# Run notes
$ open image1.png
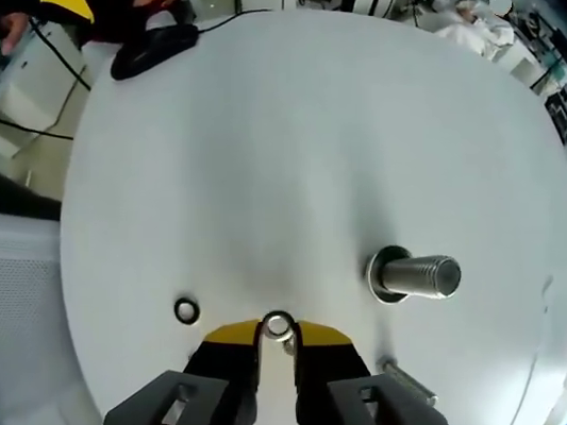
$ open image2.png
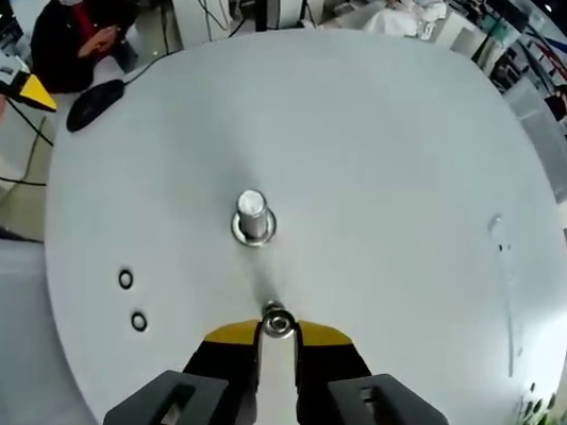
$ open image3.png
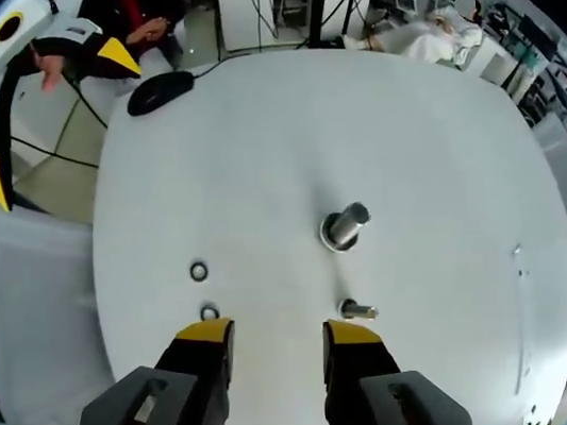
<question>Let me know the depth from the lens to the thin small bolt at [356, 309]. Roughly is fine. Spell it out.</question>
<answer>fifteen centimetres</answer>
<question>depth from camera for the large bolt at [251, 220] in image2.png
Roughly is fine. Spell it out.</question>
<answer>thirteen centimetres</answer>
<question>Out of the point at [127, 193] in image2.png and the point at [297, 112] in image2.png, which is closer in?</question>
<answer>the point at [127, 193] in image2.png</answer>
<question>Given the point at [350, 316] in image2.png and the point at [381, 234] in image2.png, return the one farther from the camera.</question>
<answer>the point at [381, 234] in image2.png</answer>
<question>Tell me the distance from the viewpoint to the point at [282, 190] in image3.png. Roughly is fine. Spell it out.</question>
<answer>twenty-two centimetres</answer>
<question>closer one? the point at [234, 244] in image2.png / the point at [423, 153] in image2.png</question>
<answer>the point at [234, 244] in image2.png</answer>
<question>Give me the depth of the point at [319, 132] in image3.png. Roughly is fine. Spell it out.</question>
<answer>twenty-five centimetres</answer>
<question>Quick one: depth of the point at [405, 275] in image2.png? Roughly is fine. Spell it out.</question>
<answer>nineteen centimetres</answer>
